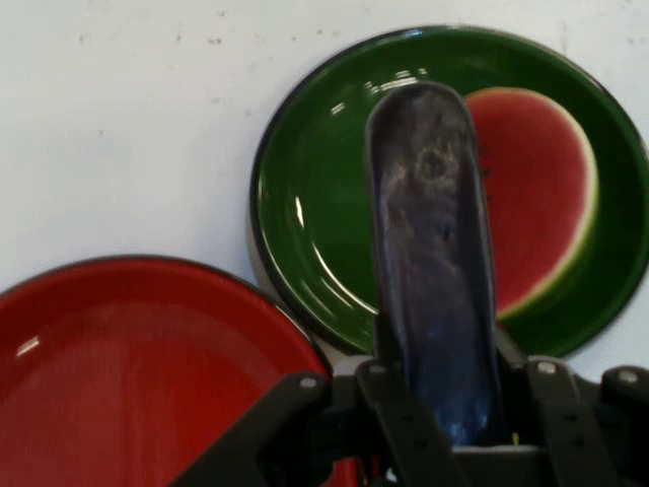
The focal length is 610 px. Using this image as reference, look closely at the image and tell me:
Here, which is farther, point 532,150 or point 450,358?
point 532,150

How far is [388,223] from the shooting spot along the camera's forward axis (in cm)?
16.9

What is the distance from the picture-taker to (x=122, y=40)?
43.3cm

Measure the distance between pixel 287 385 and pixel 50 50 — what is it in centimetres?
38.7

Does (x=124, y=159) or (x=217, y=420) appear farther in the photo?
(x=124, y=159)

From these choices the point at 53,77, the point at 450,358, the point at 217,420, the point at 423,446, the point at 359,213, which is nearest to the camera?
the point at 423,446

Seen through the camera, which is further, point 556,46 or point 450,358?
point 556,46

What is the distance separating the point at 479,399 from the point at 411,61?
0.931 ft

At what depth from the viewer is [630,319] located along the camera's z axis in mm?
338

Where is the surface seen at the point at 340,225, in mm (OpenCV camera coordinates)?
(9, -10, 362)

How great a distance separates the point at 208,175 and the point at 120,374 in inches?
5.18

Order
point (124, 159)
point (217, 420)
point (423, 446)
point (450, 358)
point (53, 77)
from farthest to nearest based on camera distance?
point (53, 77)
point (124, 159)
point (217, 420)
point (450, 358)
point (423, 446)

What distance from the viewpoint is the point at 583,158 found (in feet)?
1.03

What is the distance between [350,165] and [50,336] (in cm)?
19.6

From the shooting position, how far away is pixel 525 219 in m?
0.32

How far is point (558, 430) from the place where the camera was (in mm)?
105

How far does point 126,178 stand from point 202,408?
15.6cm

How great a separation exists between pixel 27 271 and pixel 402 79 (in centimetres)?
25.8

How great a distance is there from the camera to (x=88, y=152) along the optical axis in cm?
39.8

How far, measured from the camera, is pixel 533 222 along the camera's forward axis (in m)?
0.32

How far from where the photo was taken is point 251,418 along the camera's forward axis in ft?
0.39

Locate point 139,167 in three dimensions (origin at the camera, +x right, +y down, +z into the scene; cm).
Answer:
(-11.8, -4.8, 39.2)

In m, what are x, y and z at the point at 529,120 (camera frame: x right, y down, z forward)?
(0.113, -0.068, 0.340)
